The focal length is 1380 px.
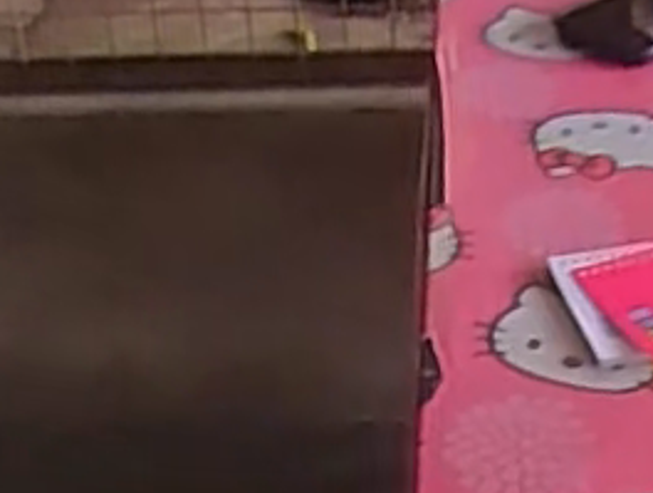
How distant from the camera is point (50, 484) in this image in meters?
1.829

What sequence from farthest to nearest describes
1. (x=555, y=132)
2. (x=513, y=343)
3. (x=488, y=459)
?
(x=555, y=132) > (x=513, y=343) > (x=488, y=459)

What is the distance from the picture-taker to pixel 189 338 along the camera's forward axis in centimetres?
184.5

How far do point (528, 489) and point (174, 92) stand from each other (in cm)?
122.5

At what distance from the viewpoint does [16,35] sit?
6.495ft

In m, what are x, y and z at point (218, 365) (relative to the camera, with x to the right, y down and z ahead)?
(-0.143, 0.159, 1.844)

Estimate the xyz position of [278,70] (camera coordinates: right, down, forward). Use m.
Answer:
(-0.057, -0.208, 1.656)

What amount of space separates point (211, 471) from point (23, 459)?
24.9cm

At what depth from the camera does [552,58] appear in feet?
2.812

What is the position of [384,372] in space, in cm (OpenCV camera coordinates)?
(7.7, 16.8, 182.6)

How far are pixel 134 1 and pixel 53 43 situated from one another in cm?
20.4

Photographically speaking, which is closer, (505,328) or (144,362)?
(505,328)

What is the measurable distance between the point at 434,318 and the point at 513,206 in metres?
0.105

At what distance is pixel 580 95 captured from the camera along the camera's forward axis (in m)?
0.814

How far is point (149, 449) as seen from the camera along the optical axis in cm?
182.5

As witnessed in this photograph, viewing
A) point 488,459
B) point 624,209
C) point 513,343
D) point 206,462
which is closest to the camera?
point 488,459

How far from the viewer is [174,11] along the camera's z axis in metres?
1.771

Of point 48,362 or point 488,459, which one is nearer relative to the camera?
point 488,459

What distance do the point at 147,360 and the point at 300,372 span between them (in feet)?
0.673

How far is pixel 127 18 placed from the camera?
1856mm

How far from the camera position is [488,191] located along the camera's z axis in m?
0.726

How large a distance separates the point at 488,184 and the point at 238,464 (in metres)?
1.158
